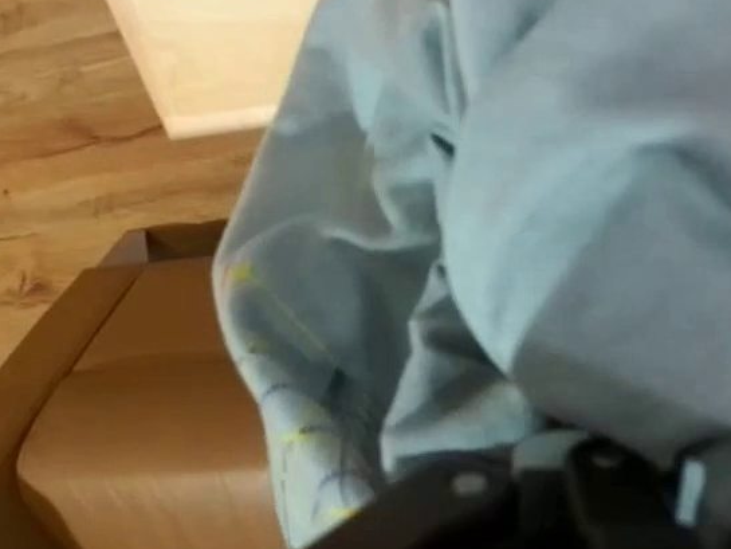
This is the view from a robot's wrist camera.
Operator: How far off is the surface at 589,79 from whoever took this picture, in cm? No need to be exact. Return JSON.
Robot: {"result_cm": 14}
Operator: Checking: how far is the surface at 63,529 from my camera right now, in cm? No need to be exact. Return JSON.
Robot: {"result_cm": 105}
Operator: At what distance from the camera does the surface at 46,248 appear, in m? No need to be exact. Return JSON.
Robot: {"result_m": 1.46}
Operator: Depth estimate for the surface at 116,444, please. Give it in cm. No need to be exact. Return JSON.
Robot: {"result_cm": 99}
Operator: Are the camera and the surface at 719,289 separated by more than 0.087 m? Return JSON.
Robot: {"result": true}
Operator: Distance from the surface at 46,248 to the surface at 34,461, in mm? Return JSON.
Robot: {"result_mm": 507}
